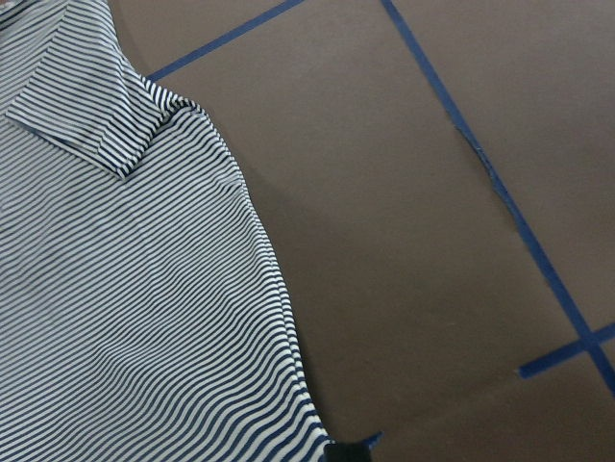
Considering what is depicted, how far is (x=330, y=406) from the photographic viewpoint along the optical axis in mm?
367

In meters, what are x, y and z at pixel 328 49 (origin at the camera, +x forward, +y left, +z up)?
(0.428, -0.019, 0.173)

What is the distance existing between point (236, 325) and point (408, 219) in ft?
0.562

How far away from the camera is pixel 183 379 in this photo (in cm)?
36.3

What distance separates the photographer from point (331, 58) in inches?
16.74

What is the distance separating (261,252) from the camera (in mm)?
384

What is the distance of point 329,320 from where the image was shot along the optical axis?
38.1 cm

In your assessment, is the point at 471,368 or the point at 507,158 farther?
the point at 507,158

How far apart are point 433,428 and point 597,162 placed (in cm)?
25.7

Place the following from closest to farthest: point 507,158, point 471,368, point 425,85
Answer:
point 471,368 < point 507,158 < point 425,85

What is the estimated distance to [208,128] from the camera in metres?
0.420

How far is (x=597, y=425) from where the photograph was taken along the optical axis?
335 mm

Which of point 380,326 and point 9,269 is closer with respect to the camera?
point 380,326

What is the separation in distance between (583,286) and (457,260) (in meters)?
0.098

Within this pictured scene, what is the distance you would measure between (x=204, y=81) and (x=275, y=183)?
131 mm

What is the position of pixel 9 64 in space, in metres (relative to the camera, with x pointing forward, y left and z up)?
(0.481, 0.326, 0.180)

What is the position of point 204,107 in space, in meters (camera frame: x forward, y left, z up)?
(0.436, 0.103, 0.120)

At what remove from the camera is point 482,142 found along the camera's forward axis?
38.7 cm

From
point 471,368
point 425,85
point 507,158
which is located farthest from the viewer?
point 425,85

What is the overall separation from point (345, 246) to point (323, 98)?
0.143m

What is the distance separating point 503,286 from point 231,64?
32.5cm

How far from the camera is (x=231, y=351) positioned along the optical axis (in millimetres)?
357

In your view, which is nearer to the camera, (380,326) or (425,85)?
(380,326)
